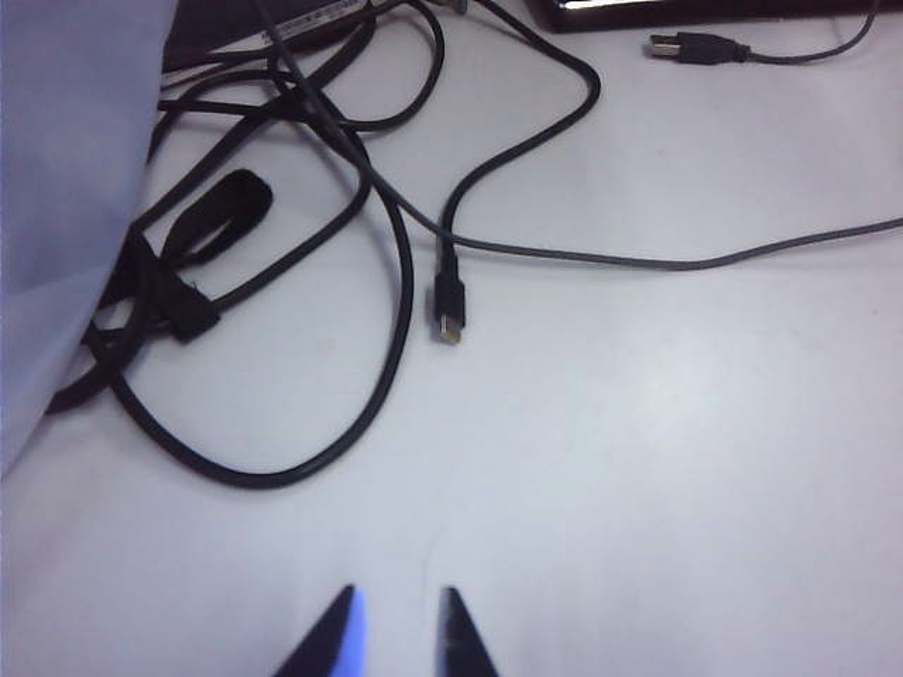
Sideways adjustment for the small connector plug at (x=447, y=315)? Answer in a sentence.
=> The side offset from the fingertips to the small connector plug at (x=447, y=315) works out to 0.4 cm right.
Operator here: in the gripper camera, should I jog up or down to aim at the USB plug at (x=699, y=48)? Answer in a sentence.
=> From the wrist cam's viewpoint, getting the tool on the USB plug at (x=699, y=48) means going up.
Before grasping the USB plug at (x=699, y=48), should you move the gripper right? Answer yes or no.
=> Yes
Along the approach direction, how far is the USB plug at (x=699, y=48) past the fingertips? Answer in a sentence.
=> The gripper's remaining advance to be level with the USB plug at (x=699, y=48) is 25.3 cm.
